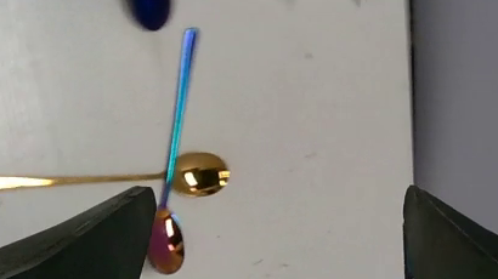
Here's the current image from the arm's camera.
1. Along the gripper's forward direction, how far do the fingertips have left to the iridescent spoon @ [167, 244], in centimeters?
Something like 9.9 cm.
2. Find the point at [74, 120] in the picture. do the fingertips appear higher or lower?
The fingertips are lower in the picture.
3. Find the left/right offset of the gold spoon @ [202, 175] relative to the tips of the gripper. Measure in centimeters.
My estimate is 7.7 cm left.
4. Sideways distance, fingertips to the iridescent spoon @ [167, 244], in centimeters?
About 10.1 cm left.
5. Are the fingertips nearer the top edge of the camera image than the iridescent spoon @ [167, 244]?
Yes.
